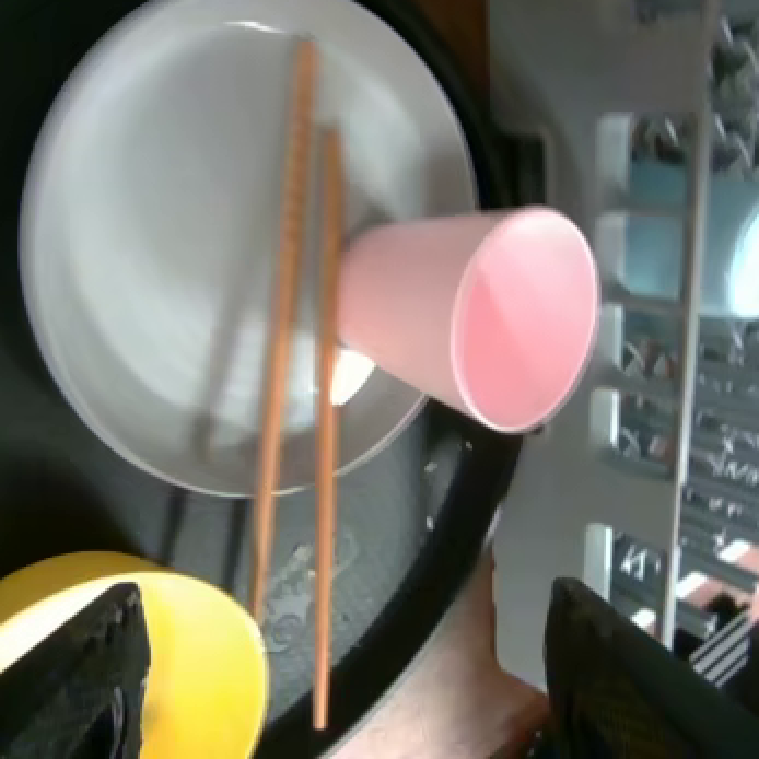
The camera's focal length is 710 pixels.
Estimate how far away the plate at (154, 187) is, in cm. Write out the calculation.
Physical size ~ 17.7 cm
Opposite edges: (68, 399), (374, 13)
Size in pixels = sqrt((374 - 68)**2 + (399 - 13)**2) = 493 px
Depth = focal length * physical size / size in pixels = 710 * 17.7 / 493 = 25.5 cm
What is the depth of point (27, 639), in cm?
21.7
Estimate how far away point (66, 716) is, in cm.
6.9
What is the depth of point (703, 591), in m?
0.583
